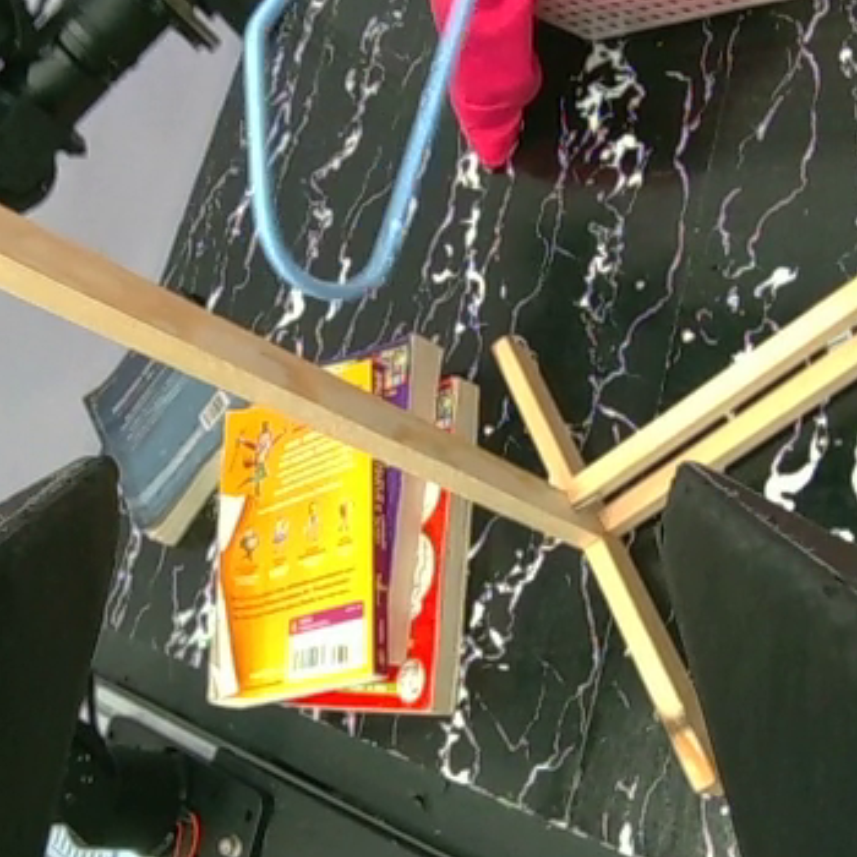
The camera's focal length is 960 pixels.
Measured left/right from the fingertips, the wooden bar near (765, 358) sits 17.2 cm to the right.
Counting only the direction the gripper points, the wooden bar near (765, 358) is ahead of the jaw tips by 19.7 cm.
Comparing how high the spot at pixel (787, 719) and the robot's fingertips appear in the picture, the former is lower.
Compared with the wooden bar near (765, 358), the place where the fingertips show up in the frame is lower.
